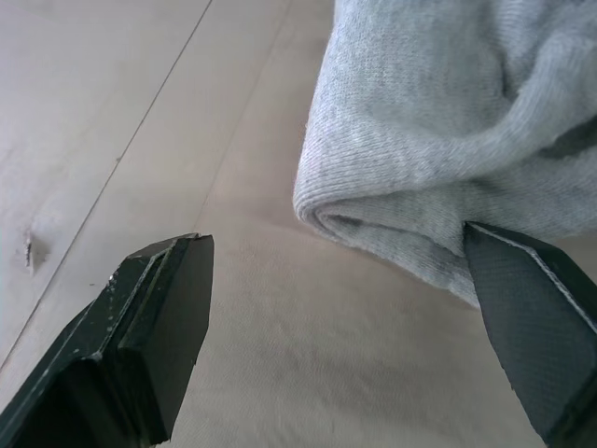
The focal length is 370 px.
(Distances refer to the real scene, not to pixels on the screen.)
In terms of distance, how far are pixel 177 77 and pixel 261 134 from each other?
2.15 inches

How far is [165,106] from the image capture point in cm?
15.3

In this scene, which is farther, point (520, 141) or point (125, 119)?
point (125, 119)

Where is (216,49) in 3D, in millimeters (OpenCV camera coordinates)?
(-37, -77, 165)

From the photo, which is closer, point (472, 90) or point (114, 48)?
point (472, 90)

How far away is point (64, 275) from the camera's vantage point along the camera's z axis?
0.122 meters

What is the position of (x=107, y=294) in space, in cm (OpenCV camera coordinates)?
(-3.5, 1.3, 6.7)

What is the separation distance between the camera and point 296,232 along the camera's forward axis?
115 mm

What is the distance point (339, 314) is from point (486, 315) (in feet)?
0.134

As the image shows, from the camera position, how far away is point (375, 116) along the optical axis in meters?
0.104

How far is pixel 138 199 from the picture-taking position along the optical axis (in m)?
0.133

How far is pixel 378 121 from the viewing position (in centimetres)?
10.2

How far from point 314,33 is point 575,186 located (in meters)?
0.120

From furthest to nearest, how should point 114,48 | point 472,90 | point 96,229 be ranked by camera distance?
point 114,48 → point 96,229 → point 472,90

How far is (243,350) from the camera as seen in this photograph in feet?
0.340

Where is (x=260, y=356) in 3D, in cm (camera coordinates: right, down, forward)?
(-1.1, 3.8, 10.4)

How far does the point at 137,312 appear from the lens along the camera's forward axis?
2.54 inches

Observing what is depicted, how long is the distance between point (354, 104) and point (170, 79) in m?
0.093

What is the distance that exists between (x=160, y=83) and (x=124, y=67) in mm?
23

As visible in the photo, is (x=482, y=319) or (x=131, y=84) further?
(x=131, y=84)

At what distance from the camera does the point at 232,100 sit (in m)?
0.149

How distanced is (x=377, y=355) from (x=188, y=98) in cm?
12.3

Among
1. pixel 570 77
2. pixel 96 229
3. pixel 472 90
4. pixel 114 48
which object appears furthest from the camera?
pixel 114 48
